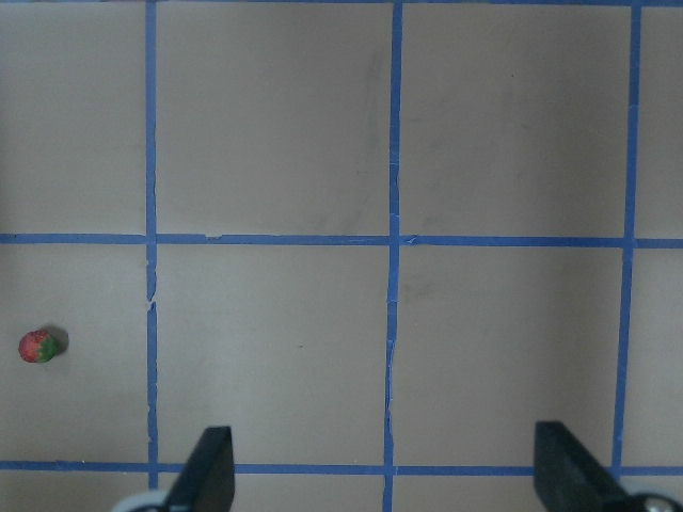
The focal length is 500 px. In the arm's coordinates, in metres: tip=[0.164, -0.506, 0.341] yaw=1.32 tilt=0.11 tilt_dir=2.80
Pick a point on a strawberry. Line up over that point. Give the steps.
Strawberry: pixel (38, 346)
Where the gripper would land: (356, 315)
Error right in the image ≈ -0.309 m
Error up in the image ≈ -0.021 m
Image right, in the arm's axes = (cos(yaw), sin(yaw)) = (cos(1.32), sin(1.32)) = (0.248, 0.969)
Image up, in the arm's axes = (-sin(yaw), cos(yaw)) = (-0.969, 0.248)
Move = error right · image right + error up · image up = -0.309 · (0.248, 0.969) + (-0.021) · (-0.969, 0.248) = (-0.056, -0.305) m
Goal = tip + move = (0.164, -0.506) + (-0.056, -0.305) = (0.108, -0.811) m
Distance to move = √((-0.056)² + (-0.305)²) = 0.310 m
Already lined up (within 0.02 m)? 0.310 ≥ 0.02, so no
